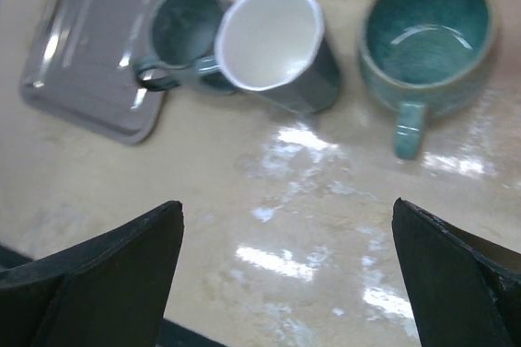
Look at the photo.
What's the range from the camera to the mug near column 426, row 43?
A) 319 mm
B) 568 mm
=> A) 319 mm
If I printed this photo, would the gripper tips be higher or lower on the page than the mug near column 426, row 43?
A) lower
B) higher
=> A) lower
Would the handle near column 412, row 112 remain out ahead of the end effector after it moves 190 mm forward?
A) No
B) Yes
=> A) No
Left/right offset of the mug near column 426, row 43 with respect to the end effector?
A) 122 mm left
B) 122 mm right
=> B) 122 mm right
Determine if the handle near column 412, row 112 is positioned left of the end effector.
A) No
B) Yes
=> A) No
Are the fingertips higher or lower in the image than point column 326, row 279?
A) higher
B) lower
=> A) higher
